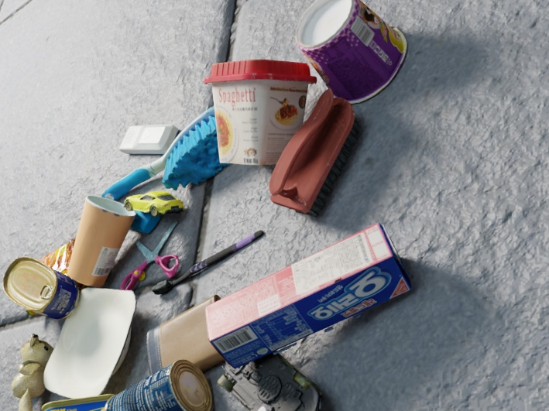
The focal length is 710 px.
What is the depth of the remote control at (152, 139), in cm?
115.9
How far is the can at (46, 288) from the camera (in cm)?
108.7
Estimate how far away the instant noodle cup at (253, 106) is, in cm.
89.1
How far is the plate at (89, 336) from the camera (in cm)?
100.6
